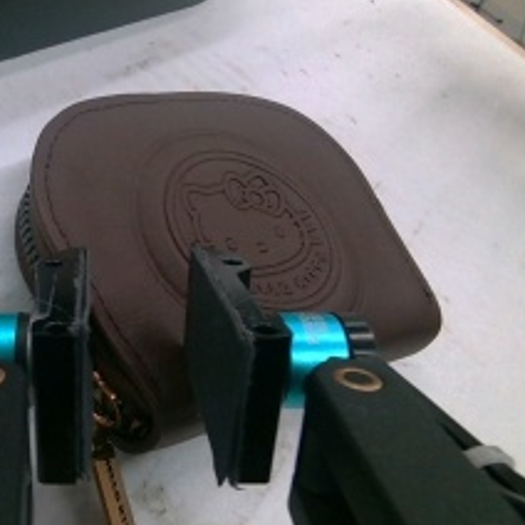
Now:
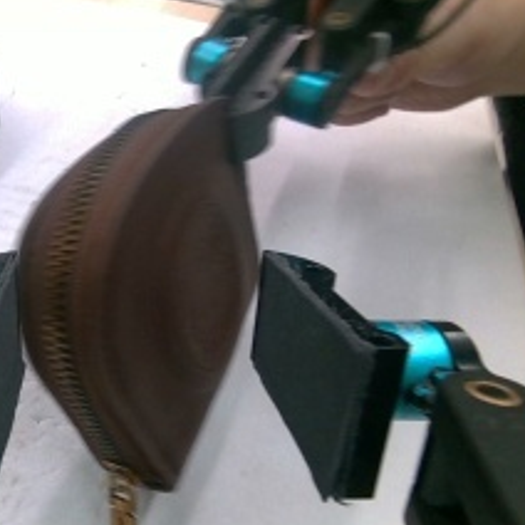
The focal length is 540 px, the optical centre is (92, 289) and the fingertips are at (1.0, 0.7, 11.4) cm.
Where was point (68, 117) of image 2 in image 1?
[291, 15]
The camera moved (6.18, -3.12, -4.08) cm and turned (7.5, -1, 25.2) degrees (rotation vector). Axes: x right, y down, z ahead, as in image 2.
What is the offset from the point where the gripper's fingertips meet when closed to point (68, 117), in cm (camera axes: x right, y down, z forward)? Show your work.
Match in image 1: (291, 15)
Lens distortion: small
With the camera's turn undone = (291, 15) rotated by (-7.5, 1, -25.2) degrees = (175, 40)
Disparity in x = 175 - 68 = 107 px
Pixels from centre = 175 - 92 = 83 px
Depth = (focal length * move right - pixels from centre * move ahead) / disparity = (540 * 6.18 - 83 * (-4.08)) / 107 = (3337.2 - (-338.64)) / 107 = 3675.84 / 107 = 34.4 cm
Right of the camera = (x - centre x) * depth / focal length = (68 - 92) * 34.4 / 540 = -1.5 cm
Down from the camera = (y - centre y) * depth / focal length = (117 - 289) * 34.4 / 540 = -11.0 cm
From the fingertips = (right, down, depth) - fingertips = (-1.5, -11.0, 34.4) - (1.0, 0.7, 11.4) = (-2.5, -11.7, 23.0) cm
Would the fingertips close on that exact spot? no
